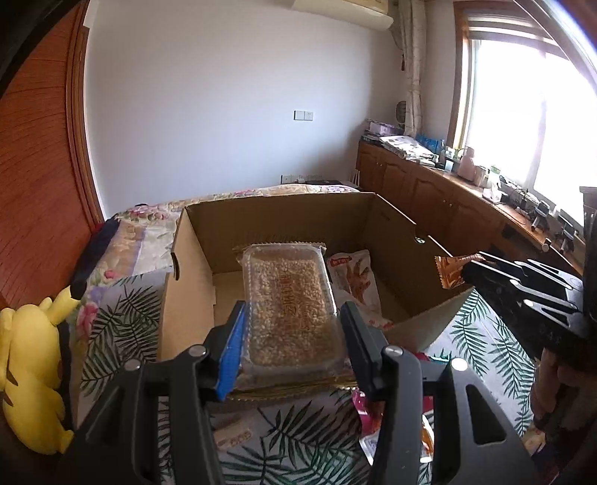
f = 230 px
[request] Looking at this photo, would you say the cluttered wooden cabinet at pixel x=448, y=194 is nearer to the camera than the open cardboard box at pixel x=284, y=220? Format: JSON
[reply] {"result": false}
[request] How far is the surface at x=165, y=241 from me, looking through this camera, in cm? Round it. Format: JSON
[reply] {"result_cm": 83}
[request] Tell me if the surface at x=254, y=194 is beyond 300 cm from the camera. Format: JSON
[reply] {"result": false}
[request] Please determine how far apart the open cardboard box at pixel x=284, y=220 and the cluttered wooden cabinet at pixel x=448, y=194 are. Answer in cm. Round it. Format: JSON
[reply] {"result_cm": 132}
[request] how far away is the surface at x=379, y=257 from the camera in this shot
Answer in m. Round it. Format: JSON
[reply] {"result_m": 0.37}
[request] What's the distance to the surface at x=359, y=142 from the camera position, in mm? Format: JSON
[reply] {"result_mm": 2021}
